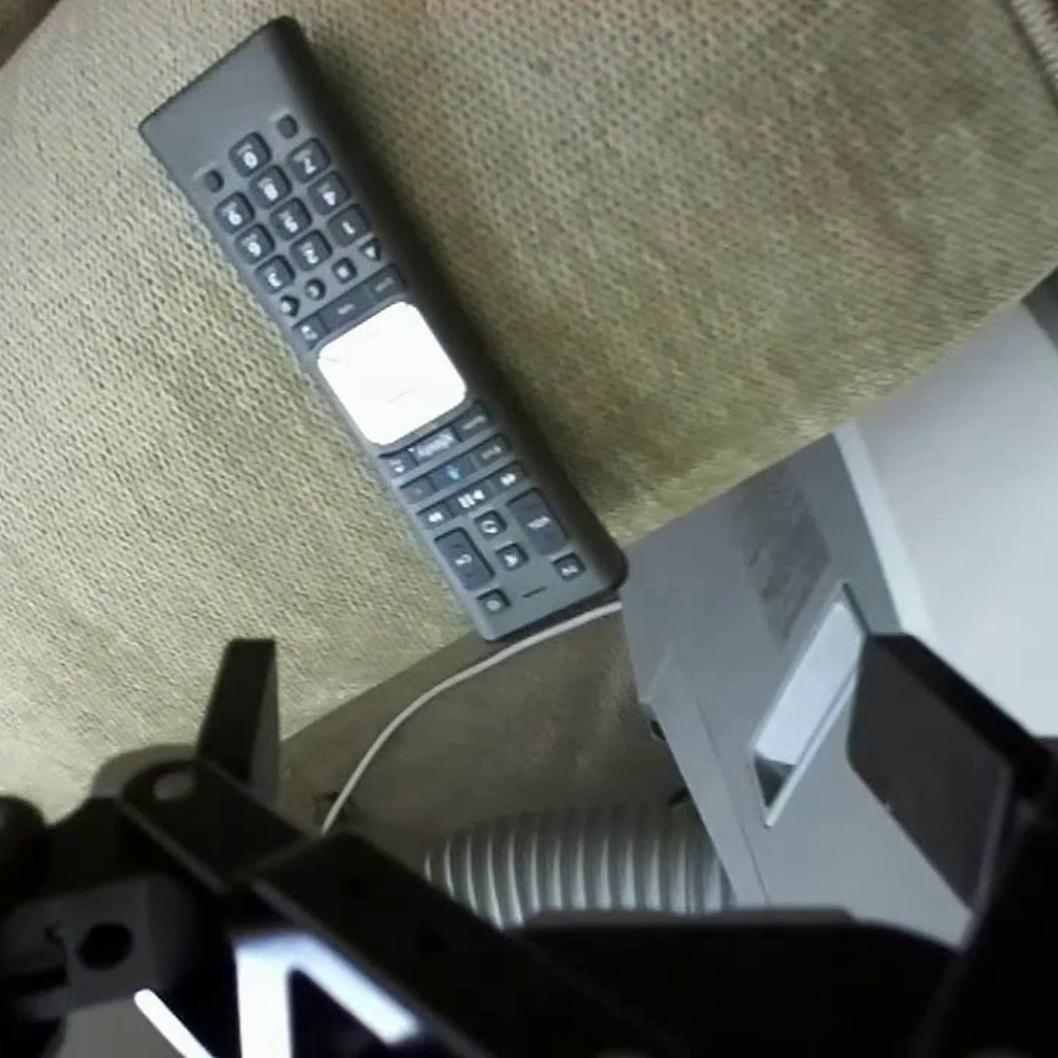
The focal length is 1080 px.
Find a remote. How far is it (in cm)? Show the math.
Pixel: (253, 141)
Edges: (212, 66), (549, 618)
Size in the image = √((549 - 212)² + (618 - 66)²) = 647 px
True size ≈ 18.1 cm
Depth = focal length · true size / size in the image = 1080 · 18.1 / 647 = 30.2 cm
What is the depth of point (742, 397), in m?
0.331
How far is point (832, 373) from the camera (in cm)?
32.8
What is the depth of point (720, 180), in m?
0.290
